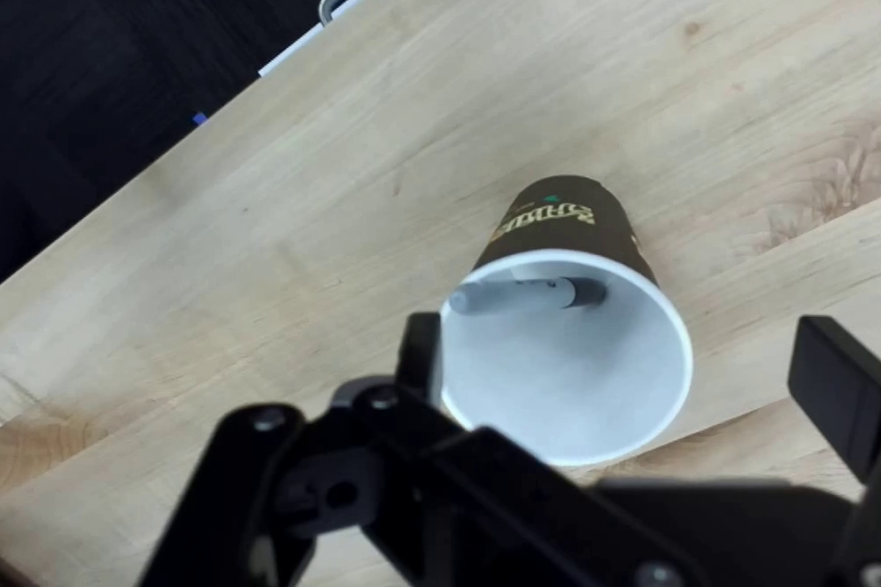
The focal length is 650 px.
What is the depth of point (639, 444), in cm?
22.7
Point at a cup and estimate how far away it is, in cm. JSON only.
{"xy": [566, 364], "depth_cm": 28.0}
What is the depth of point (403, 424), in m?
0.107
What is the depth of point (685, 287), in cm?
32.0
